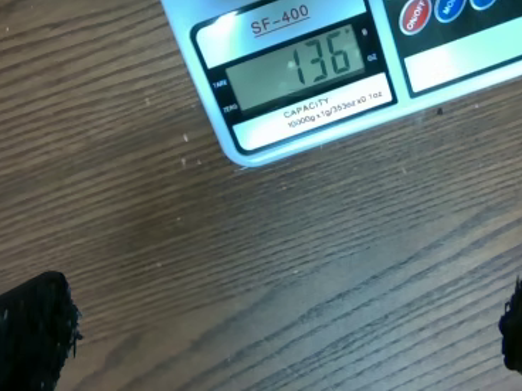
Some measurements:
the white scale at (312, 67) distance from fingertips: 0.11 metres
